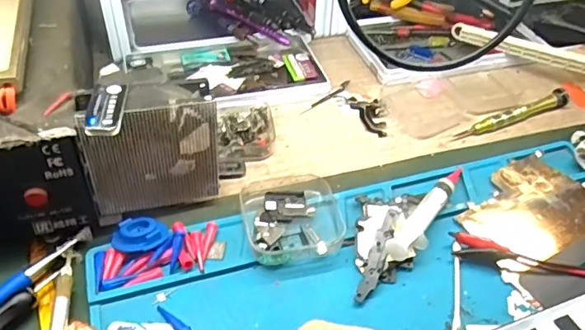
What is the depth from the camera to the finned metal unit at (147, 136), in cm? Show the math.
Edge pixels: (77, 138), (216, 138)
Actual size parallel to the image plane ~ 8.9 cm
Apparent size = 216 - 77 = 139 px
Focal length ~ 510 px
Distance = focal length * actual size / apparent size = 510 * 8.9 / 139 = 32.7 cm
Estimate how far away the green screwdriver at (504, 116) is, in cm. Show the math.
Edge pixels: (453, 140), (566, 94)
Actual size parallel to the image plane ~ 10.7 cm
Apparent size = sqrt((566 - 453)**2 + (140 - 94)**2) = 122 px
Distance = focal length * actual size / apparent size = 510 * 10.7 / 122 = 44.7 cm
